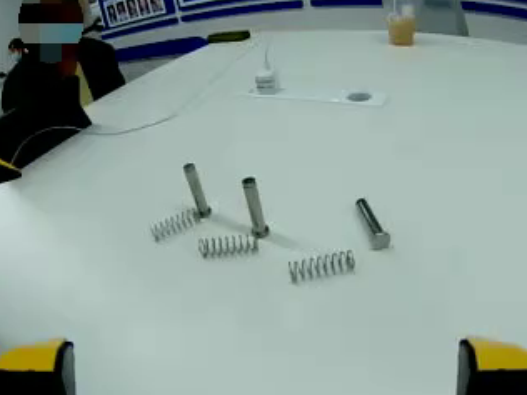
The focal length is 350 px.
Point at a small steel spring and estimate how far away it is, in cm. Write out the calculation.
Pixel: (331, 264)
Opposite edges: (291, 271), (355, 259)
Span in the image = √((355 - 291)² + (271 - 259)²) = 65 px
True span ≈ 5.2 cm
Distance from the camera = focal length · true span / span in the image = 350 · 5.2 / 65 = 28.0 cm
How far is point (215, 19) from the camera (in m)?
2.708
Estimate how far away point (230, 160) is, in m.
0.448
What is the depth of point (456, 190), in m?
0.322
